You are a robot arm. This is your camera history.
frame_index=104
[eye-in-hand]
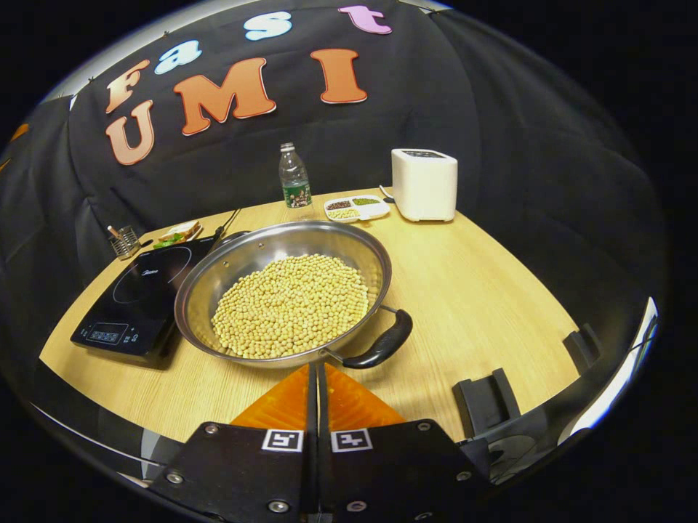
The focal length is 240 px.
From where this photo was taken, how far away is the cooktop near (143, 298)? Roughly 237 millimetres.
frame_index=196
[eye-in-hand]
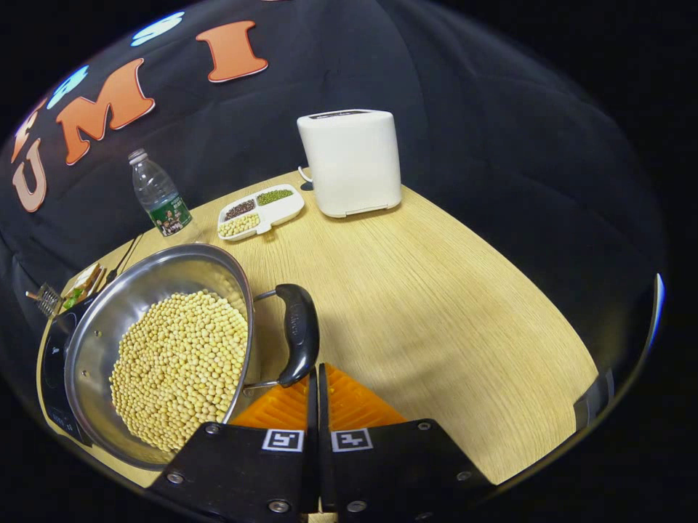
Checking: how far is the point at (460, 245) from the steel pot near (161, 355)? Roughly 347 millimetres.
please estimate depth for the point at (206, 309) Roughly 200 millimetres.
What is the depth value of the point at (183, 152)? Roughly 396 millimetres.
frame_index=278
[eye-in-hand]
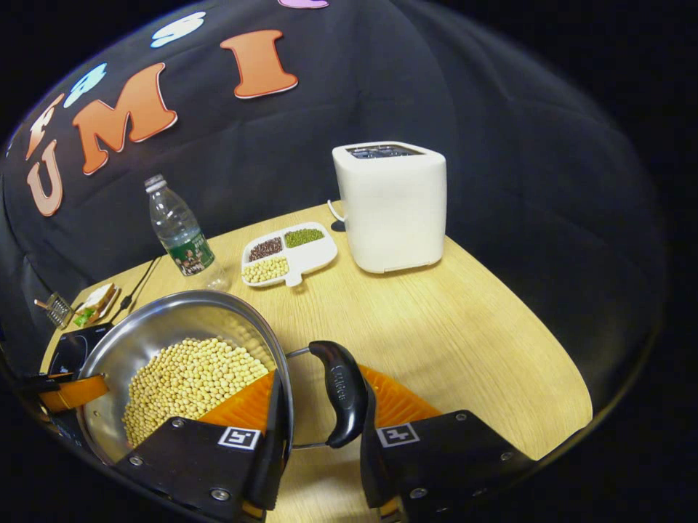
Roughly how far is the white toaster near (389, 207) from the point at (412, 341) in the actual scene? Roughly 145 millimetres.
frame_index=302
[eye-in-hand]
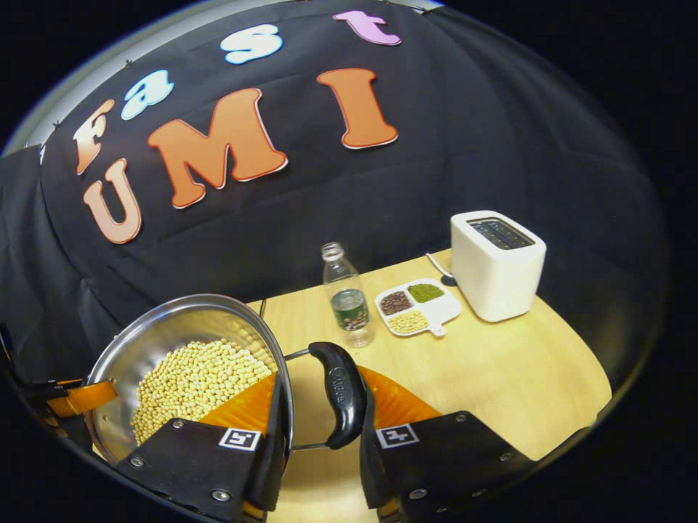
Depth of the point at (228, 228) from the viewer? Roughly 527 millimetres.
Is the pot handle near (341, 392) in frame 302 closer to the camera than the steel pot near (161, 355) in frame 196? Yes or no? Yes.
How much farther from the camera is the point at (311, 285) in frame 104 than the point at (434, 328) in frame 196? 113 millimetres.
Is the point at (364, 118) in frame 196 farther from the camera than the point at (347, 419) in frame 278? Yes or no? Yes.
